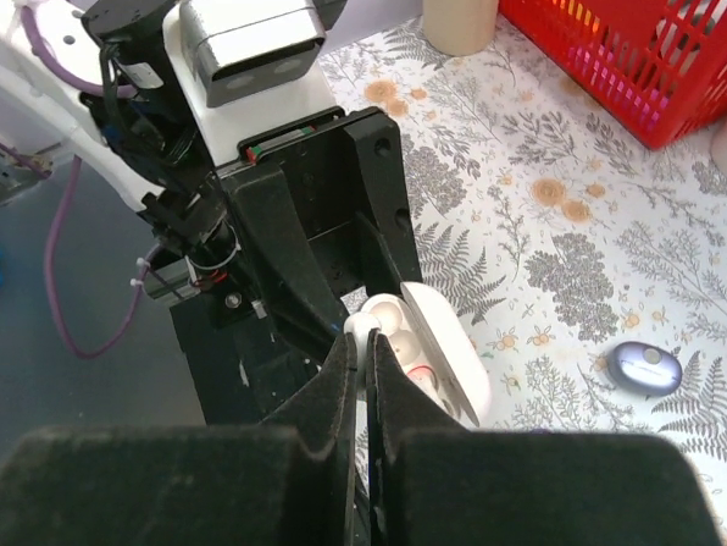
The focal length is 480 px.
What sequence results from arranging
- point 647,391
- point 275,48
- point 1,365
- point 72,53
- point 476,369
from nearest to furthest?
point 275,48 → point 476,369 → point 72,53 → point 647,391 → point 1,365

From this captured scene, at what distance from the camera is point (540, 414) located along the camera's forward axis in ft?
1.532

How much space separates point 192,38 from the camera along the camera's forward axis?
15.0 cm

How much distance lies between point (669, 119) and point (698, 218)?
116 millimetres

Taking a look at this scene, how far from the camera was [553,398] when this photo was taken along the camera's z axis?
472 millimetres

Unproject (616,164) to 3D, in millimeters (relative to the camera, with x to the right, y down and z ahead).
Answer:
(310, -133, 582)

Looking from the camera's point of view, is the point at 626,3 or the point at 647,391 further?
the point at 626,3

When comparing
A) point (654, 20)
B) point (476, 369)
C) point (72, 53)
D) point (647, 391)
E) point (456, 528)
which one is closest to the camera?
point (456, 528)

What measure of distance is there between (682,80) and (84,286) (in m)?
0.727

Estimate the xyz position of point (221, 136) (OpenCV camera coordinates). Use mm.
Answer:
(-56, -54, 191)

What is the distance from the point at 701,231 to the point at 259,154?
53.9 cm

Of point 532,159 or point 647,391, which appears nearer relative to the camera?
point 647,391

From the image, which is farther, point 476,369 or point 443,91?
point 443,91

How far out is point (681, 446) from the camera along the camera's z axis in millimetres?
436

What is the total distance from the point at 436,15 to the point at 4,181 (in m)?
0.672

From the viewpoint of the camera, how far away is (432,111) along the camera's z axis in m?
0.661

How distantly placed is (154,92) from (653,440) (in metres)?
0.259

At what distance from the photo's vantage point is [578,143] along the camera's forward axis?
1.981 feet

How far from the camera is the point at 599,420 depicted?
45.6cm

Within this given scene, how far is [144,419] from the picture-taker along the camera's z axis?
20.60 inches

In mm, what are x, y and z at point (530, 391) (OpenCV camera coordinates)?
(168, 119, 478)

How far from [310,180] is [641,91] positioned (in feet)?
1.665

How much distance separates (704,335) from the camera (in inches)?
18.81
